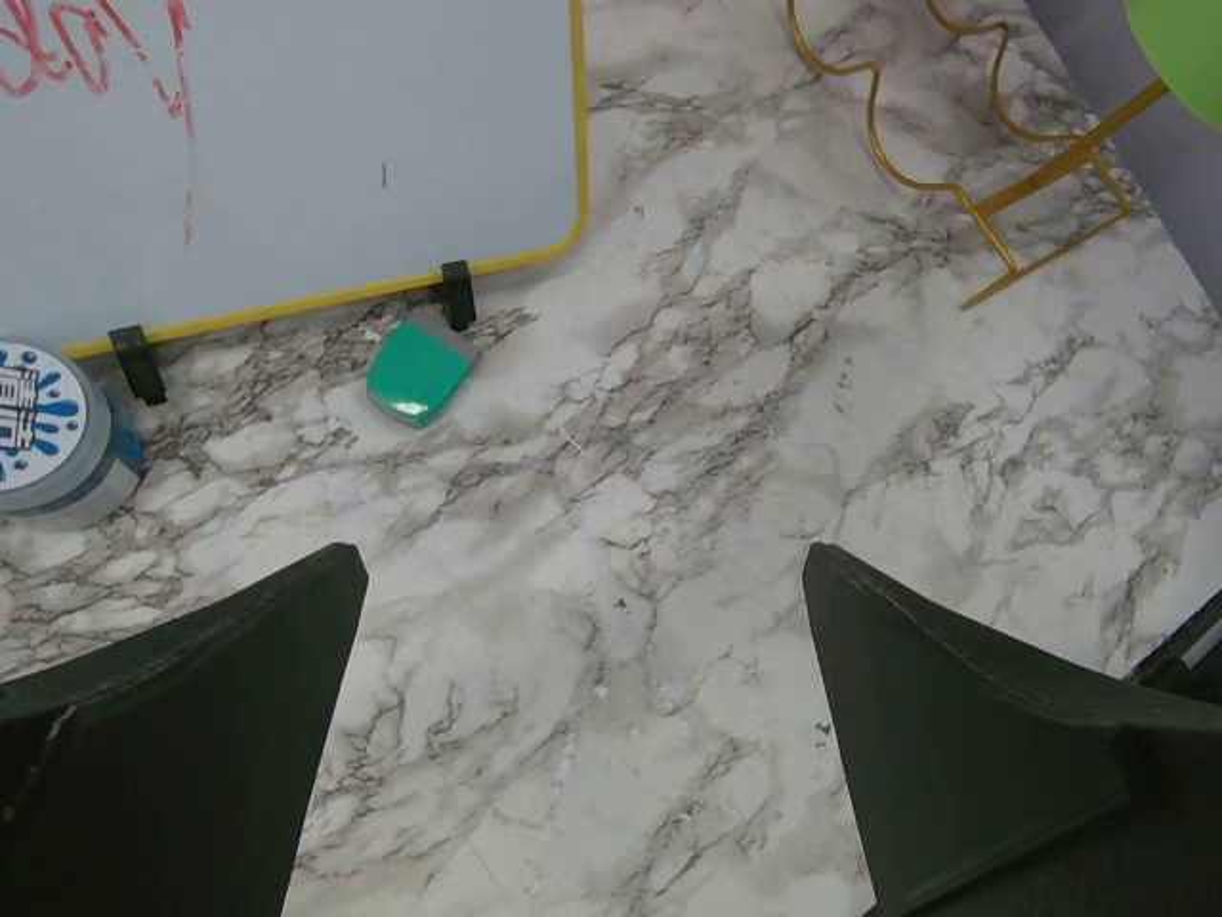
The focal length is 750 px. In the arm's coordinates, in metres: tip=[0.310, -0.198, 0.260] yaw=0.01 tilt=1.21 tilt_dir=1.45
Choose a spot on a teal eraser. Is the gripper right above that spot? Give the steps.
Teal eraser: pixel (426, 362)
Where the gripper would land: (450, 650)
Gap right in the picture ≈ -0.025 m
Gap up in the picture ≈ 0.141 m
Picture right, in the arm's axes = (cos(yaw), sin(yaw)) = (cos(0.01), sin(0.01)) = (1.000, 0.010)
Picture up, in the arm's axes = (-sin(yaw), cos(yaw)) = (-0.010, 1.000)
Move = gap right * picture right + gap up * picture up = -0.025 * (1.000, 0.010) + 0.141 * (-0.010, 1.000) = (-0.026, 0.141) m
Goal = tip + move = (0.310, -0.198) + (-0.026, 0.141) = (0.284, -0.057) m
Distance to move = sqrt((-0.026)^2 + 0.141^2) = 0.143 m
Lined up (within 0.02 m)? 0.143 >= 0.02, so no
